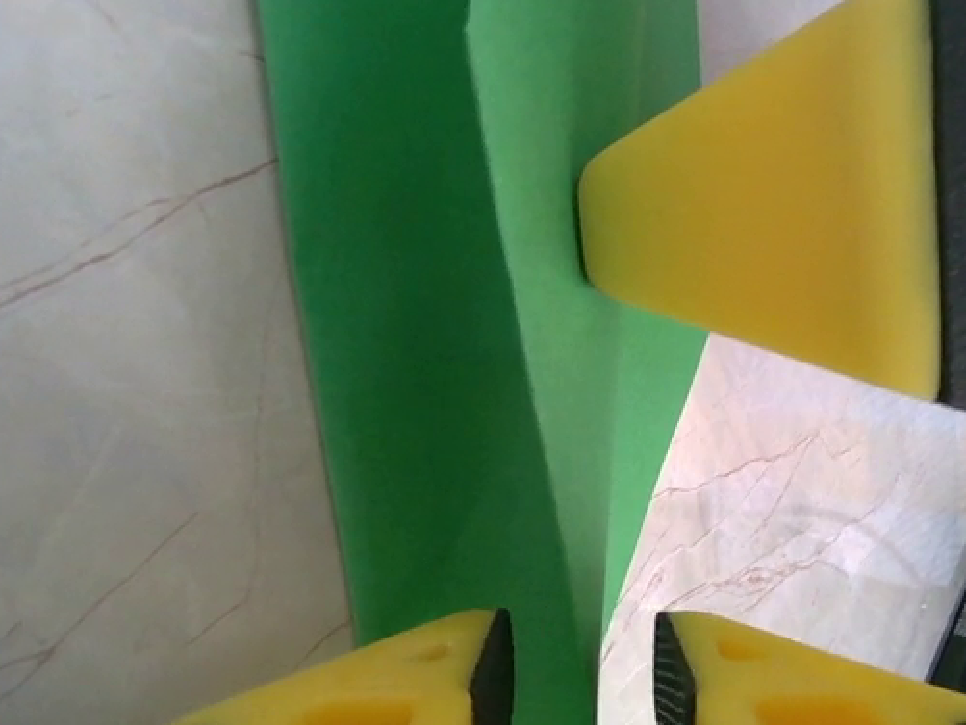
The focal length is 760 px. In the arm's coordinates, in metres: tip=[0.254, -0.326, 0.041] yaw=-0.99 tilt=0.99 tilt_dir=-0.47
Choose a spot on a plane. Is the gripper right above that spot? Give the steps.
Plane: at (414, 285)
Spot straight below the gripper: (572, 646)
Error right in the image: about -0.015 m
Error up in the image: about 0.045 m
Image right, in the arm's axes = (cos(yaw), sin(yaw)) = (cos(-0.99), sin(-0.99)) = (0.549, -0.836)
Image up, in the arm's axes = (-sin(yaw), cos(yaw)) = (0.836, 0.549)
Move = error right * image right + error up * image up = -0.015 * (0.549, -0.836) + 0.045 * (0.836, 0.549) = (0.029, 0.037) m
New position = tip + move = (0.254, -0.326) + (0.029, 0.037) = (0.283, -0.289) m
Distance to move = sqrt(0.029^2 + 0.037^2) = 0.047 m
Lined up (within 0.02 m)? 0.047 >= 0.02, so no
